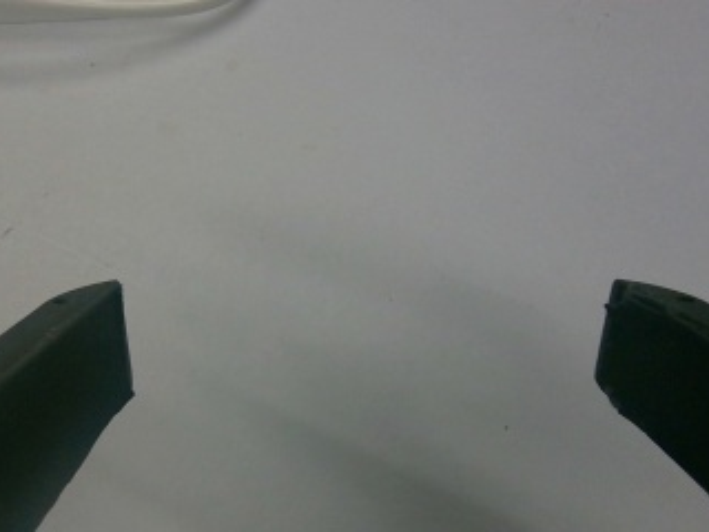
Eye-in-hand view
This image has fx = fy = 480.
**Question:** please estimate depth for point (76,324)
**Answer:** 71 millimeters

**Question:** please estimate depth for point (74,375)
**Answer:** 71 millimeters

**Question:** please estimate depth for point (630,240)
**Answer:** 176 millimeters

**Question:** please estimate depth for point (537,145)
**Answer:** 194 millimeters

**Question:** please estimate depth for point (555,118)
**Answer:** 201 millimeters

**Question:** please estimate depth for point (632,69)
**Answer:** 217 millimeters

